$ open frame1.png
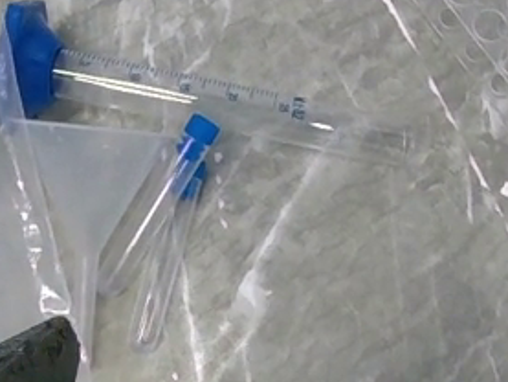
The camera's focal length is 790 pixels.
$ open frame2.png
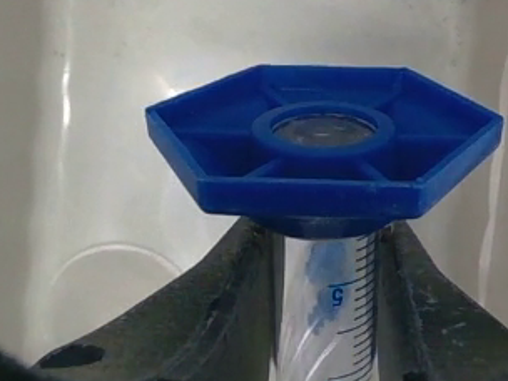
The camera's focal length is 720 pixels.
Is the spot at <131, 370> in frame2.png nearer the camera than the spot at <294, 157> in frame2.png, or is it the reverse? The spot at <131, 370> in frame2.png.
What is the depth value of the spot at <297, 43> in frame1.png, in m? 0.362 m.
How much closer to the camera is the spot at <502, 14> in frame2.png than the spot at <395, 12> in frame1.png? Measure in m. 0.112 m.
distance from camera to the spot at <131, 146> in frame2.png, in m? 0.297 m.
